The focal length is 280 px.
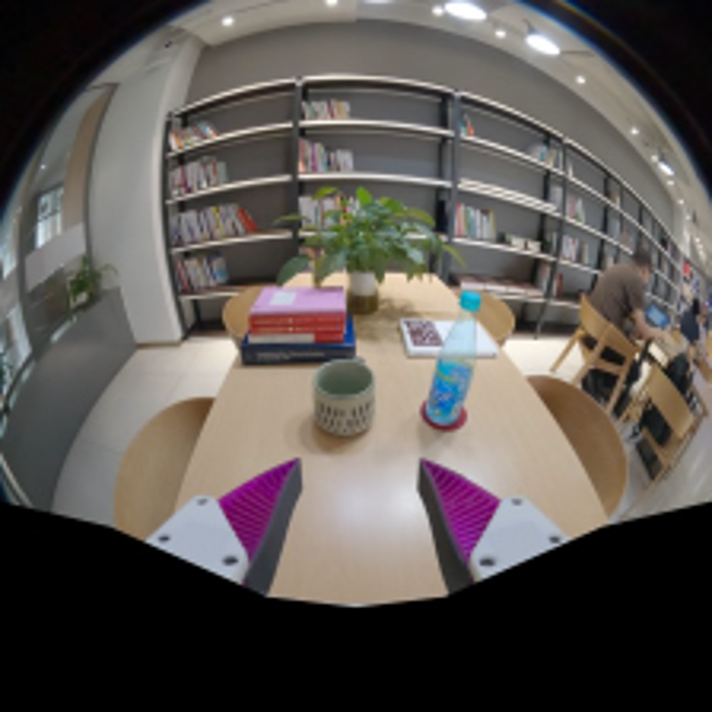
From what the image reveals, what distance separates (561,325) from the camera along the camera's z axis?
245.7 cm

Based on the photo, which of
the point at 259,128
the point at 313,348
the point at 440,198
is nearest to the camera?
the point at 313,348

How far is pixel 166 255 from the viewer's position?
170.9 centimetres

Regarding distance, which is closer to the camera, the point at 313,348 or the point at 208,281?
the point at 313,348

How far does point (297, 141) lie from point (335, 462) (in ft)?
6.099

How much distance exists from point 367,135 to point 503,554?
227.1 cm

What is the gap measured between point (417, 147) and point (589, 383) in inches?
82.09

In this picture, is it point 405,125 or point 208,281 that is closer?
point 405,125

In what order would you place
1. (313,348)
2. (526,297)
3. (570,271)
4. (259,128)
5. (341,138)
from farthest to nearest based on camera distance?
(570,271) > (526,297) > (341,138) > (259,128) > (313,348)

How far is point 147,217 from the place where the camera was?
4.674ft

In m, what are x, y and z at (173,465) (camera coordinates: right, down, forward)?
(-0.397, 0.238, 0.463)

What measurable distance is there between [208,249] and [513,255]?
8.839ft

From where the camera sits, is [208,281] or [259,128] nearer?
[259,128]

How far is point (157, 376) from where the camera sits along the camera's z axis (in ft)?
5.662

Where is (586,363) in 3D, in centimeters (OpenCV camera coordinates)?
(133.4, 5.2, 119.3)

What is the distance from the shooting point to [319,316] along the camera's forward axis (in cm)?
56.4

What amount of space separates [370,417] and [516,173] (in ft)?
8.077

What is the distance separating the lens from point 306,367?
59.4cm

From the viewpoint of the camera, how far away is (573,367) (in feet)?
6.110

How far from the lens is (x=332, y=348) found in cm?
58.7

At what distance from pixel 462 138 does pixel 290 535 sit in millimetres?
2192

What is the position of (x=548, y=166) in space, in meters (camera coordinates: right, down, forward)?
(1.524, -1.502, 1.374)

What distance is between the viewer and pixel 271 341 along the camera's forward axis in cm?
57.8
